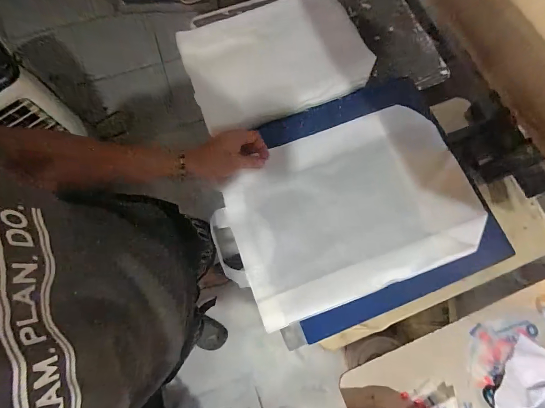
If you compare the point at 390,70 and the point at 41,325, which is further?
the point at 390,70

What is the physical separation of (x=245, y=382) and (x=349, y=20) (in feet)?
4.205

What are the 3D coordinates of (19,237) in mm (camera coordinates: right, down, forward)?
(-189, 25, 244)

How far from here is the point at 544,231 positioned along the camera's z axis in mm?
659

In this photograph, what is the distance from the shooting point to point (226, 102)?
2.419 feet

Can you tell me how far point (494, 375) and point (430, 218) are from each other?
334 mm

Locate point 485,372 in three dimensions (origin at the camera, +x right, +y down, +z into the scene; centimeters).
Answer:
(40.0, 31.7, 58.2)

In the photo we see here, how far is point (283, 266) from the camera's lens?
0.532 meters

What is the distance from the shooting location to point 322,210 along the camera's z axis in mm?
552

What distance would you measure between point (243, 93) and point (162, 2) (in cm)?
46.3

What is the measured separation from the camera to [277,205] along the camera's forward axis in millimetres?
554

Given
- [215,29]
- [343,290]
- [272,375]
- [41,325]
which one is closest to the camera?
[41,325]

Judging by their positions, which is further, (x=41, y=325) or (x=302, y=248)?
(x=302, y=248)

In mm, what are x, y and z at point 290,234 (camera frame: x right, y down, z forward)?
(31, 52, 546)

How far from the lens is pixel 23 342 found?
0.220 meters

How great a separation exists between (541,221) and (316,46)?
643 mm

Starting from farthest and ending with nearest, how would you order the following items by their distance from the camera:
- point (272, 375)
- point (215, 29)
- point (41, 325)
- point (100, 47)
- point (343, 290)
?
point (272, 375) > point (100, 47) > point (215, 29) > point (343, 290) > point (41, 325)

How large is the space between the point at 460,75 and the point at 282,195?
1.826 ft

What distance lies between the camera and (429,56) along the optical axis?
2.600 feet

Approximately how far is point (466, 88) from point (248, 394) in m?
1.254

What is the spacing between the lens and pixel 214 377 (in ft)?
4.068

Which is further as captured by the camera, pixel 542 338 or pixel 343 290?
pixel 542 338

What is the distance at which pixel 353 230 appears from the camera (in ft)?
1.775
